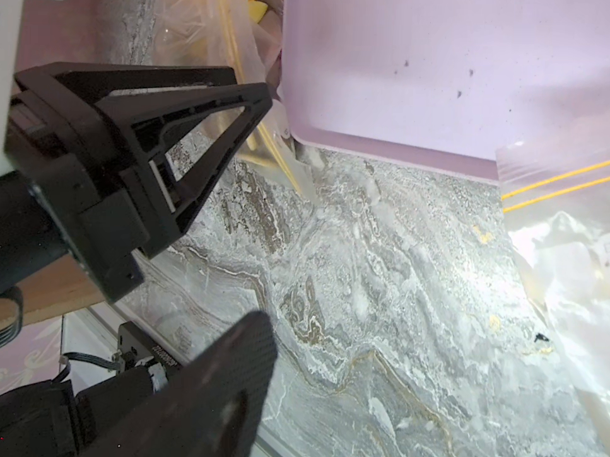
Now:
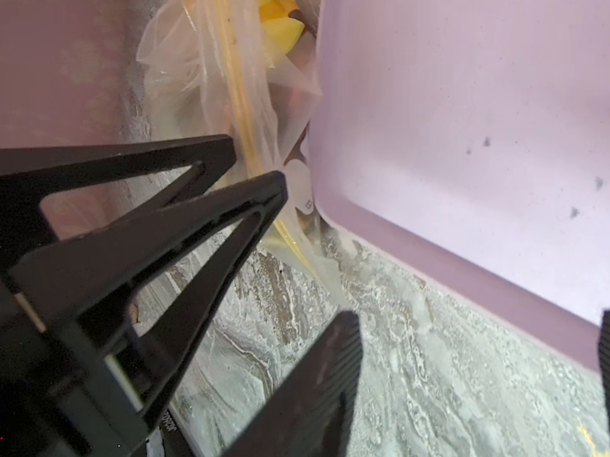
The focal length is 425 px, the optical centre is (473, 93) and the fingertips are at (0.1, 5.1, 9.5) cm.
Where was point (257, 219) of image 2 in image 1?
[247, 115]
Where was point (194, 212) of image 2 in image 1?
[203, 93]
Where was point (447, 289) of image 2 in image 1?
[388, 162]
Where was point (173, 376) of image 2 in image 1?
[192, 202]
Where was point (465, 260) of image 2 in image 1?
[398, 143]
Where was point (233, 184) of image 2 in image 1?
[231, 86]
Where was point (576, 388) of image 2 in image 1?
[468, 202]
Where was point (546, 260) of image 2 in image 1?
[446, 126]
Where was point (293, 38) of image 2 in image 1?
[260, 13]
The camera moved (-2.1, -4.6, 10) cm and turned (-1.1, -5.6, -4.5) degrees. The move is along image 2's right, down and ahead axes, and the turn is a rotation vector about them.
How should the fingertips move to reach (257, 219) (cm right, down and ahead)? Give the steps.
In image 1: (247, 115)
Lens distortion: small
Without the rotation = (247, 115) rotated by (1.1, 5.6, 4.5) degrees = (297, 91)
Disparity in y = 91 − 219 = -128 px
Pixels from centre = 91 − 93 = -2 px
Depth = (focal length × move down − pixels from centre × move ahead) ÷ disparity = (425 × (-4.6) − (-2) × 10) ÷ (-128) = (-1955 − (-20)) ÷ (-128) = -1935 ÷ (-128) = 15.1 cm
Right of the camera ≈ -7.7 cm
Down from the camera ≈ 4.2 cm
From the fingertips = (right, down, depth) − fingertips = (-7.7, 4.2, 15.1) − (0.1, 5.1, 9.5) = (-7.8, -0.9, 5.6) cm
Between the fingers? no
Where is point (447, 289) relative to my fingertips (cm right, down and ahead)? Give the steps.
In image 1: (388, 162)
Lens distortion: small
Without the rotation = (388, 162) rotated by (1.1, 5.6, 4.5) degrees = (426, 148)
Disparity in y = 148 − 289 = -141 px
Pixels from centre = 148 − 93 = 55 px
Depth = (focal length × move down − pixels from centre × move ahead) ÷ disparity = (425 × (-4.6) − 55 × 10) ÷ (-141) = (-1955 − 550) ÷ (-141) = -2505 ÷ (-141) = 17.8 cm
Right of the camera ≈ -1.1 cm
Down from the camera ≈ 7.6 cm
From the fingertips = (right, down, depth) − fingertips = (-1.1, 7.6, 17.8) − (0.1, 5.1, 9.5) = (-1.2, 2.5, 8.3) cm
Between the fingers? no
